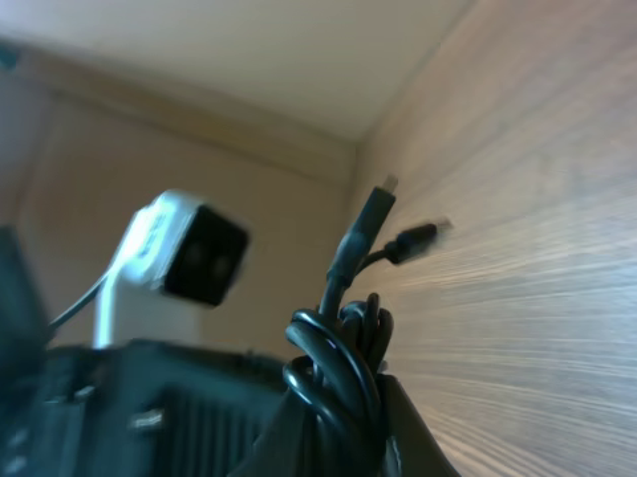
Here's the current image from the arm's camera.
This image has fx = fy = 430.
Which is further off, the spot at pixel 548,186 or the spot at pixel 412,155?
The spot at pixel 412,155.
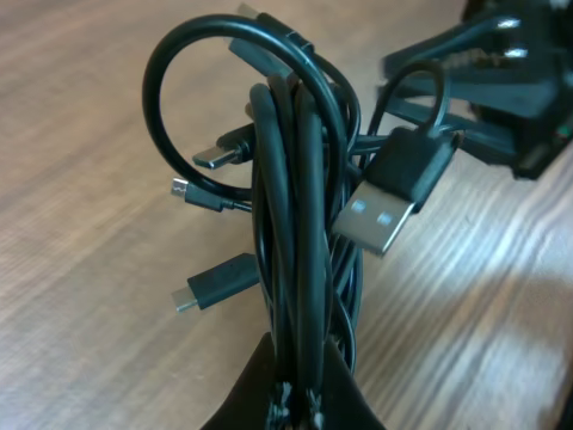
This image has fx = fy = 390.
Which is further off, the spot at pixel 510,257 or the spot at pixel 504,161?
The spot at pixel 510,257.
